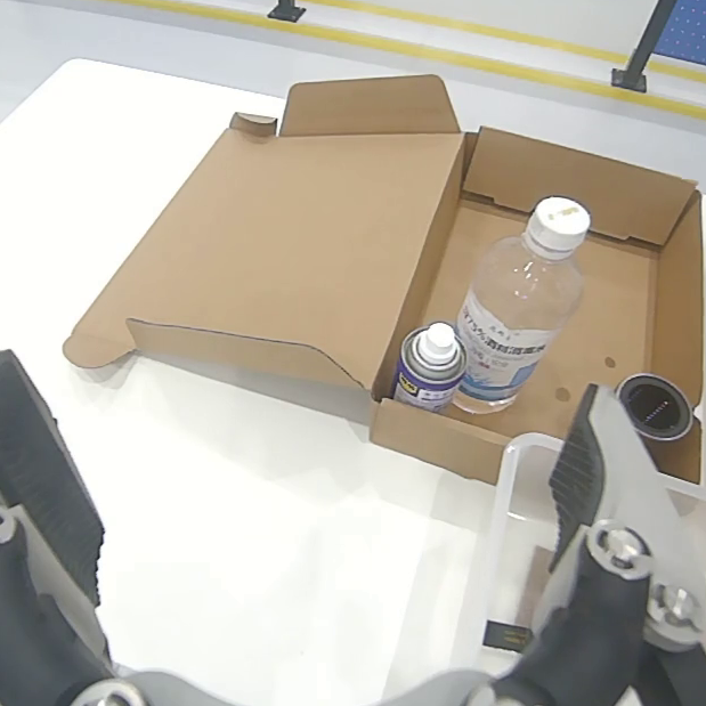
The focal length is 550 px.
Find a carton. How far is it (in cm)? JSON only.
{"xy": [334, 232], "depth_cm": 47.6}
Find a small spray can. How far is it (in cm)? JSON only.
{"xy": [431, 360], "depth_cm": 33.9}
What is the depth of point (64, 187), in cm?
57.6
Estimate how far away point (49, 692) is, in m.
0.065
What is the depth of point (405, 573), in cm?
37.1
